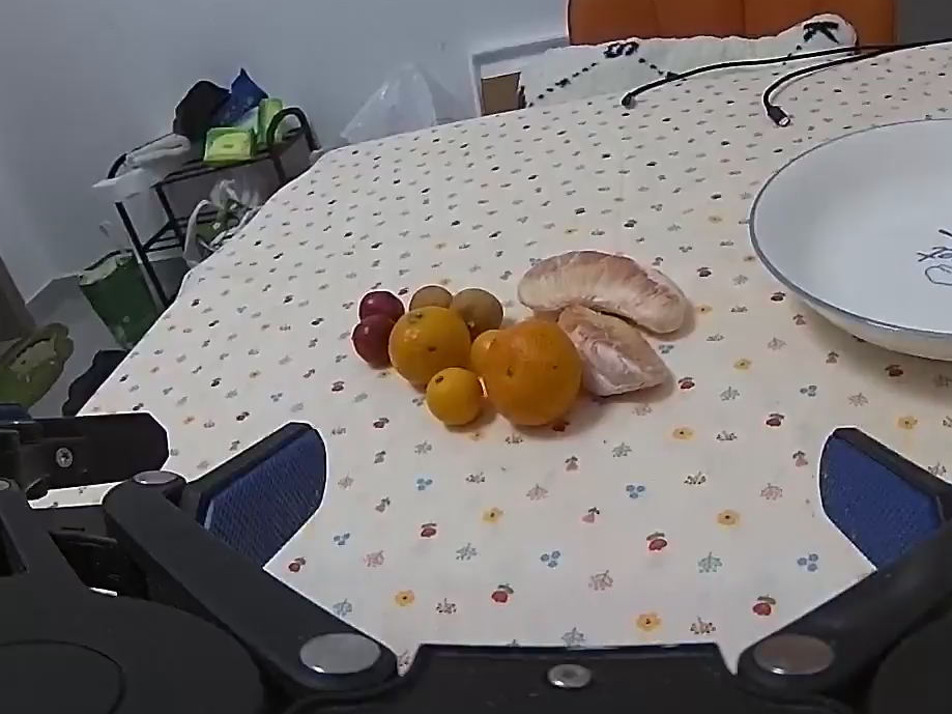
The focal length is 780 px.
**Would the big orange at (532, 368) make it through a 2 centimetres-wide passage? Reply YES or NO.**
NO

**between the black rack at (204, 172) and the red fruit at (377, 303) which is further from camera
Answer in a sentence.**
It's the black rack.

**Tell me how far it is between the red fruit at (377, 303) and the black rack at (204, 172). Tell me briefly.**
About 177.5 centimetres, straight-line.

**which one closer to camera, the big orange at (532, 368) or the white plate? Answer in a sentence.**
The big orange is nearer the lens.

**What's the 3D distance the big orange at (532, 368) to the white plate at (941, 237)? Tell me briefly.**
Straight line: 21.4 centimetres.

